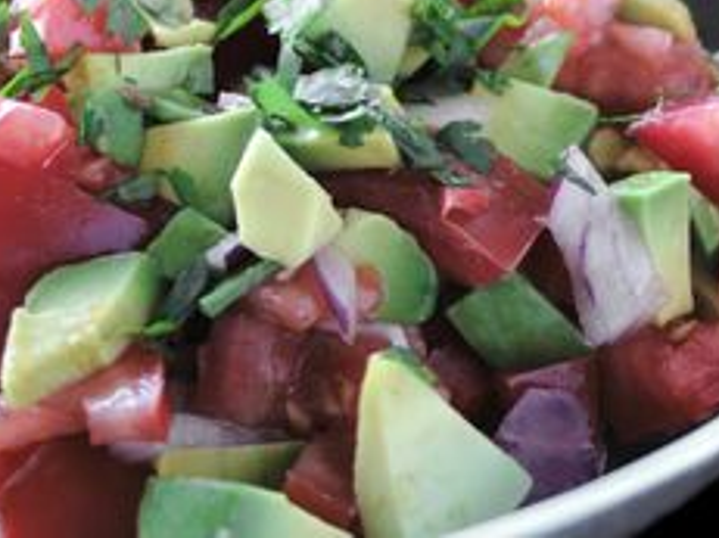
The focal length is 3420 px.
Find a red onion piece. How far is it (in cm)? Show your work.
Position in the image: (602, 256)
Edge pixels: (568, 153), (627, 334)
Apparent size = √((627 - 568)² + (334 - 153)²) = 190 px
Actual size ≈ 2.3 cm
Distance from the camera = focal length · actual size / apparent size = 3420 · 2.3 / 190 = 41.4 cm
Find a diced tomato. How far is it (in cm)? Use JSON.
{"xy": [7, 244], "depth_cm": 39.7}
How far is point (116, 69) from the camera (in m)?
0.412
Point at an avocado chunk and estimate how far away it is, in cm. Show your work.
Position in the image: (76, 324)
Edge pixels: (4, 387), (154, 259)
Apparent size = √((154 - 4)² + (387 - 259)²) = 197 px
Actual size ≈ 2.2 cm
Distance from the camera = focal length · actual size / apparent size = 3420 · 2.2 / 197 = 38.2 cm
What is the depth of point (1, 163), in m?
0.397
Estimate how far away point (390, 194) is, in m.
0.405
